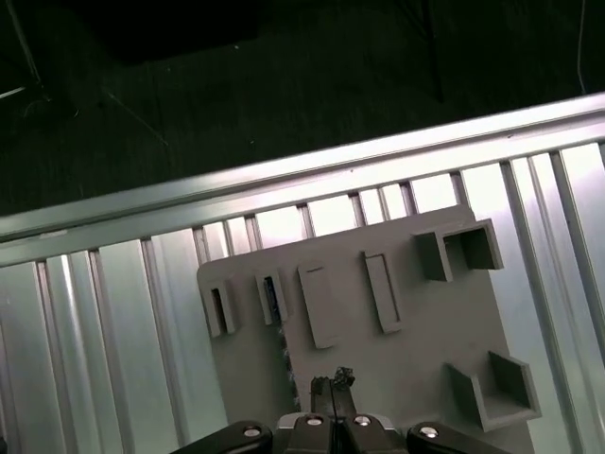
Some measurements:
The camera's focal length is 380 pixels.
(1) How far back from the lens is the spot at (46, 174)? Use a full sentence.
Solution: Seen from the camera, the spot at (46, 174) lies at a depth of 1.082 meters.
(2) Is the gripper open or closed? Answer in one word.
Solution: Closed
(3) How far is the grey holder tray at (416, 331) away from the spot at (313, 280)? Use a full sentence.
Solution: From the grey holder tray at (416, 331) to the spot at (313, 280) it is 0.084 meters.
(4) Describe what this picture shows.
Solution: A black gripper is over a grey plate with raised slots and holders, which rests on a ridged silver metal surface beside a dark floor.
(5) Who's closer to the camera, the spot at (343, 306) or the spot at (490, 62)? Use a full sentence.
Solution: Of the two, the spot at (343, 306) and the spot at (490, 62), the one nearest the camera is the spot at (343, 306).
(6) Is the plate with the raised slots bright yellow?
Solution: No, the plate with the raised slots is grey.
